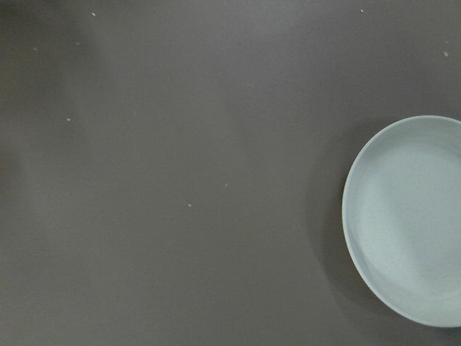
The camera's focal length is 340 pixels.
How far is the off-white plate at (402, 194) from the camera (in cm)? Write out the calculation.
True size ≈ 18.5 cm
Edges: (401, 120), (401, 314)
Size in pixels = 314 - 120 = 194 px
Distance = focal length × true size / size in pixels = 340 × 18.5 / 194 = 32.4 cm
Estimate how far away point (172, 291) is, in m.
0.307
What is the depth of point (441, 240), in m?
0.340
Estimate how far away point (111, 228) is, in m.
0.309
